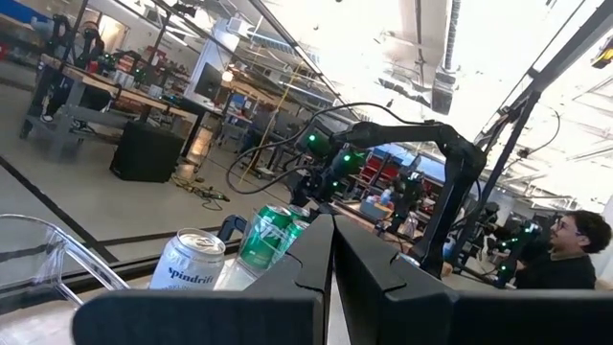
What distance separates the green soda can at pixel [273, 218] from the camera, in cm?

58.9

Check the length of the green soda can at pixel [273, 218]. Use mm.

126

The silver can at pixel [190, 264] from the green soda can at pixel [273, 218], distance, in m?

0.279

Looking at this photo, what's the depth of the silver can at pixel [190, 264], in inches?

12.4

